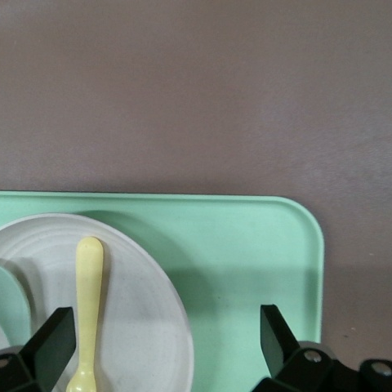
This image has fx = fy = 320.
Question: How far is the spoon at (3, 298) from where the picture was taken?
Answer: 0.239 metres

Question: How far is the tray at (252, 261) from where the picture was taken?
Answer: 0.231 metres

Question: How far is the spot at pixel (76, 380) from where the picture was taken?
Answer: 0.235 metres

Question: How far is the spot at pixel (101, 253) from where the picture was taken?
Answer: 0.235 metres

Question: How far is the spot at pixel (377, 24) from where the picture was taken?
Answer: 0.220 metres

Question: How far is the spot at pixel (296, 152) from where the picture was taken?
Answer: 0.229 metres

